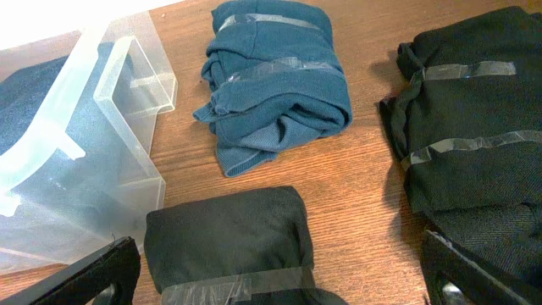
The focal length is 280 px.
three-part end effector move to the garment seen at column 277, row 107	6mm to the right, 11mm up, 146mm forward.
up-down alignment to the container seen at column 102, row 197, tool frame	33mm down.
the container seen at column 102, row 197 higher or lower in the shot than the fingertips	Higher.
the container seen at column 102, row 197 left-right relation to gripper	Left.
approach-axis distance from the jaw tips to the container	81mm.
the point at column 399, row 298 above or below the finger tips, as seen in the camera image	Below.
